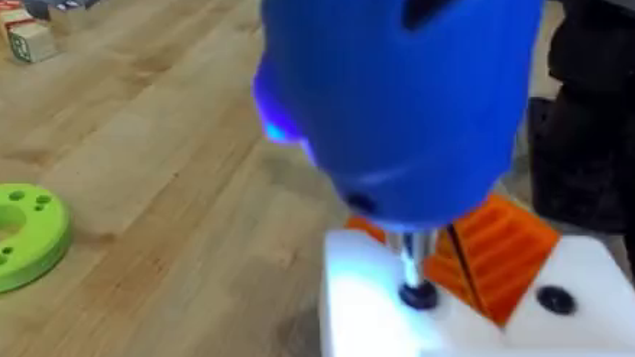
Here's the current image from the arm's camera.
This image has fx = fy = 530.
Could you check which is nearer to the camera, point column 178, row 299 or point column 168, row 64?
Point column 178, row 299.

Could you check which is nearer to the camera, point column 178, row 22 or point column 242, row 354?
Point column 242, row 354.

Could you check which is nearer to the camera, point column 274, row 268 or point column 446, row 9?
Point column 446, row 9.

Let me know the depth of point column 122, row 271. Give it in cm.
Looks like 34.4 centimetres.

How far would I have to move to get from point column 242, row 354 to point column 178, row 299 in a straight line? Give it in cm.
Estimated: 5.7 centimetres.

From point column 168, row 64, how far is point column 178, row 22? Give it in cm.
My estimate is 11.8 centimetres.

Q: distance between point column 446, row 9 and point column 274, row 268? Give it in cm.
It comes to 31.5 centimetres.

